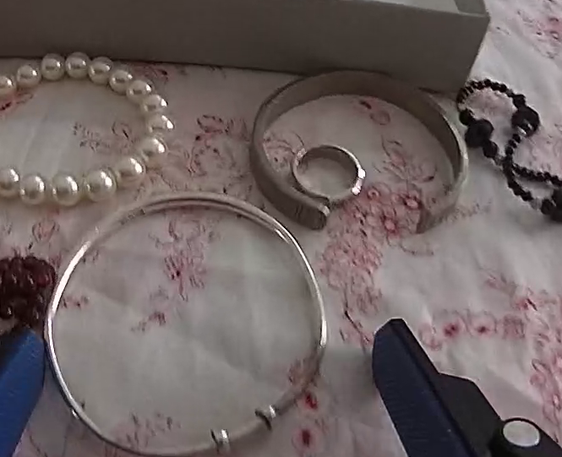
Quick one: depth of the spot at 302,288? approximately 13.2 centimeters
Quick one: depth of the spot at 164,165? approximately 15.0 centimeters
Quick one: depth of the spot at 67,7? approximately 15.0 centimeters
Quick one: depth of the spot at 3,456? approximately 8.1 centimeters
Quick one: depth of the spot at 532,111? approximately 17.1 centimeters
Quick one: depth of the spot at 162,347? approximately 12.0 centimeters
